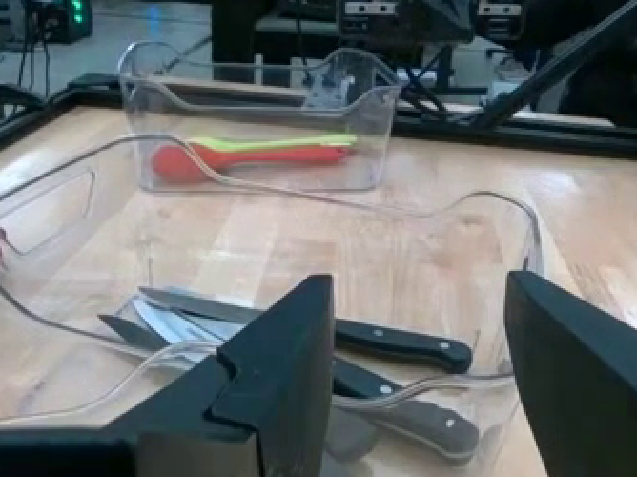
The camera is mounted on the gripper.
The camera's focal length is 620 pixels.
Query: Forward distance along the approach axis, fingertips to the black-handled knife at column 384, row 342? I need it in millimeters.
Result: 205
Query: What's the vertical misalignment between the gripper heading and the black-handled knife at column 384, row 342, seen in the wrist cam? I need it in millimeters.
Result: down 149
